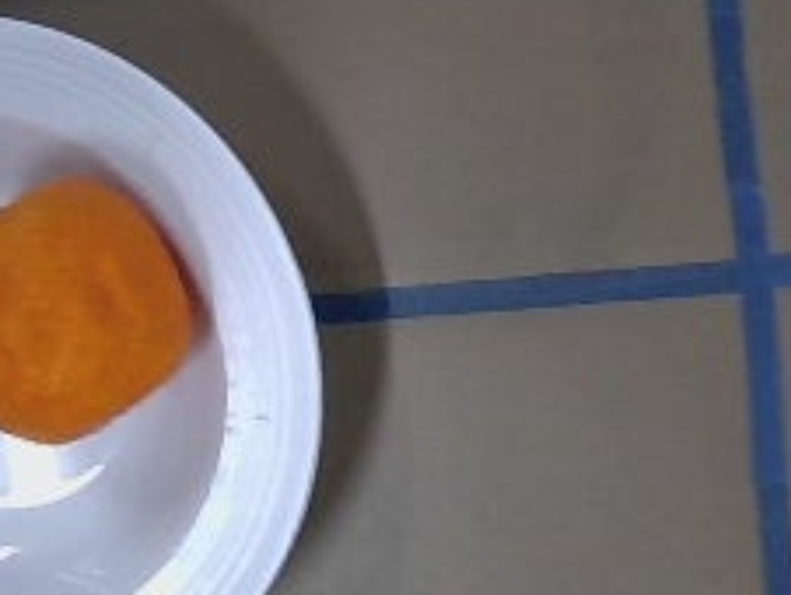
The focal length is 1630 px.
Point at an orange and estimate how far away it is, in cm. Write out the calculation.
Location: (57, 306)
Edges: (1, 210), (122, 412)
Span in pixels = √((122 - 1)² + (412 - 210)²) = 235 px
True span ≈ 6.6 cm
Distance = focal length · true span / span in pixels = 1630 · 6.6 / 235 = 45.8 cm
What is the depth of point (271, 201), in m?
0.51
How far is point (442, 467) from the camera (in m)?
0.50
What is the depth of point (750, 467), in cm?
48.1
